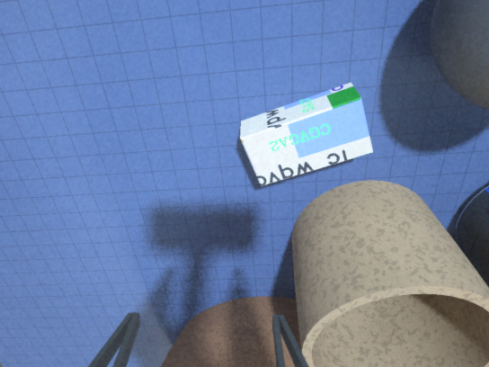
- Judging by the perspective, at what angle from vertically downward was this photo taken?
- 35°
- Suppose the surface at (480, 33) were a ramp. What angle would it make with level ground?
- 63°
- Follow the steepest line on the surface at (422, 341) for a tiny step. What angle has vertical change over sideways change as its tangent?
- 89°
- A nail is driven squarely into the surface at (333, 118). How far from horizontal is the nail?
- 90°
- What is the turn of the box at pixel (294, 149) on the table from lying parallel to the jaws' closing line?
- 22°
